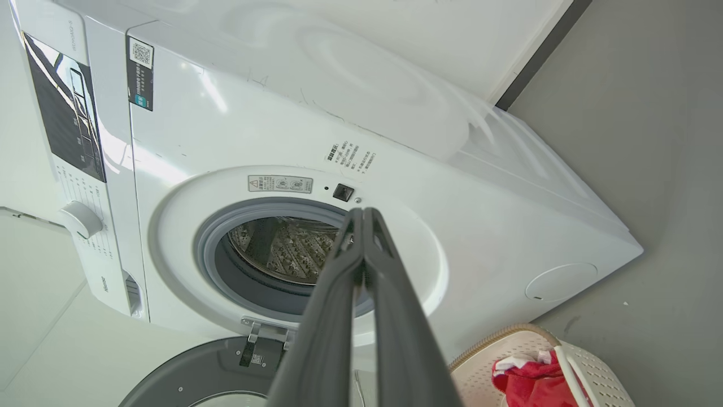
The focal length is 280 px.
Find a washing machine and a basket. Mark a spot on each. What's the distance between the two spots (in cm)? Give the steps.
Washing machine: pixel (242, 123), depth ≈ 28.0 cm
Basket: pixel (523, 338), depth ≈ 43.9 cm
Offset across the image ≈ 48.9 cm
Depth offset = 43.9 − 28.0 = 15.9 cm
Distance = √(offset across the image² + depth offset²) = √(48.9² + 15.9²) = 51.4 cm
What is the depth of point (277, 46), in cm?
35.4
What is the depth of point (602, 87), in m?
0.583
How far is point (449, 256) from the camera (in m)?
0.405
